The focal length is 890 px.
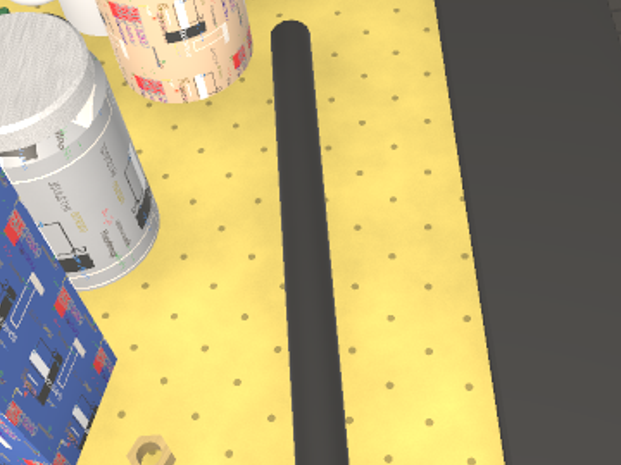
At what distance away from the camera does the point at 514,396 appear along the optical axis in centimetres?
41.4

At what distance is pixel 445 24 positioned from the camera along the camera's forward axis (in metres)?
0.561

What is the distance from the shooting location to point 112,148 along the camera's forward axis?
42.7cm

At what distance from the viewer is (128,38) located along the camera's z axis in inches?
20.38

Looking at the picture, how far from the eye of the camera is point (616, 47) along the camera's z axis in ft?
1.758

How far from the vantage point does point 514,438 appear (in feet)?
1.319

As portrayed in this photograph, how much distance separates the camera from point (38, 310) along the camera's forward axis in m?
0.371

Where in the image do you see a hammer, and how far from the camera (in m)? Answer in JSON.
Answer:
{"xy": [316, 376], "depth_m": 0.414}

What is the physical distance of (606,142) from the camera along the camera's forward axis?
49.6 centimetres

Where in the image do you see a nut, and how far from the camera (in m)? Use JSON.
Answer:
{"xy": [147, 446], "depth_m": 0.422}
